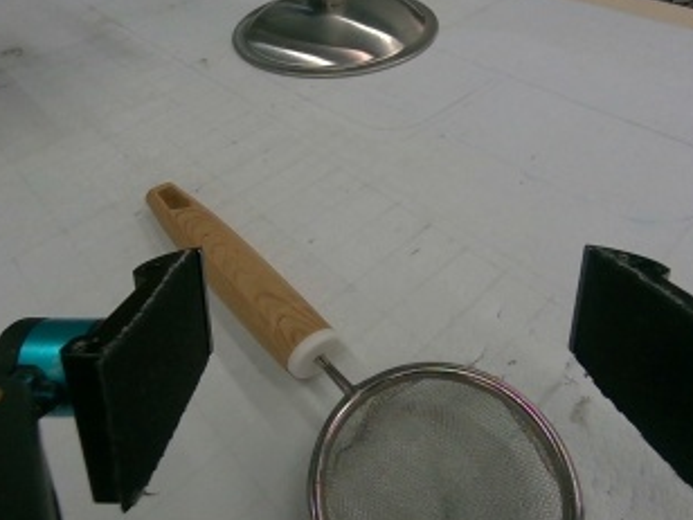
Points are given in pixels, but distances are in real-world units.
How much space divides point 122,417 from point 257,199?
6.77 inches

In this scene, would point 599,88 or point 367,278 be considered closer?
point 367,278

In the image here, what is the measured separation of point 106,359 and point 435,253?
0.508 feet

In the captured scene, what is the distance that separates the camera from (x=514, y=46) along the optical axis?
322 mm

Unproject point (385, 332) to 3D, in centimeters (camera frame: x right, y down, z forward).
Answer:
(1.4, 2.6, 17.7)

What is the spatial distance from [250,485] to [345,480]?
0.028 metres

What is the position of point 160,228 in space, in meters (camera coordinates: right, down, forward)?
(-0.084, -0.014, 0.220)

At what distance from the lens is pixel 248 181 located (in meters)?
0.239

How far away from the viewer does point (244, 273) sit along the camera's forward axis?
172 millimetres

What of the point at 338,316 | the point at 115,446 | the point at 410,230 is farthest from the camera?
the point at 410,230

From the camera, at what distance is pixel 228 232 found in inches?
7.49

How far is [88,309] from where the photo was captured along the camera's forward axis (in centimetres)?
19.0

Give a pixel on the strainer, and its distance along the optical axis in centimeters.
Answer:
(442, 453), 14.7 centimeters

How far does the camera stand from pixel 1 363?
0.225 ft

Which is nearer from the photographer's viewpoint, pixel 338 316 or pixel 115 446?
pixel 115 446

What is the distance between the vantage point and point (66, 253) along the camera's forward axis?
0.212m

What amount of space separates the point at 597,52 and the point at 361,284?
239 millimetres

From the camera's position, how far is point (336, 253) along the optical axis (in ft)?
0.669
